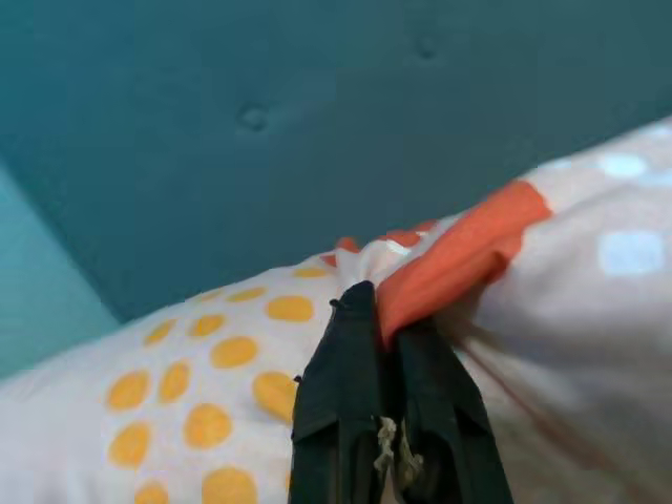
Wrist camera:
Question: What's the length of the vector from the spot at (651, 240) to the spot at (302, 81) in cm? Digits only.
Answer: 42.2

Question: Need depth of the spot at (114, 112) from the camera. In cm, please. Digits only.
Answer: 39.9

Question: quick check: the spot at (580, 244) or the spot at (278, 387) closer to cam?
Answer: spot at (580, 244)

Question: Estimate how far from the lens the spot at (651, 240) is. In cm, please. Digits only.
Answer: 6.8

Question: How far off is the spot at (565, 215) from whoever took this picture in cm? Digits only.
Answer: 7.5

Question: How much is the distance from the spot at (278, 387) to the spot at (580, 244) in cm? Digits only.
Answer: 7.0

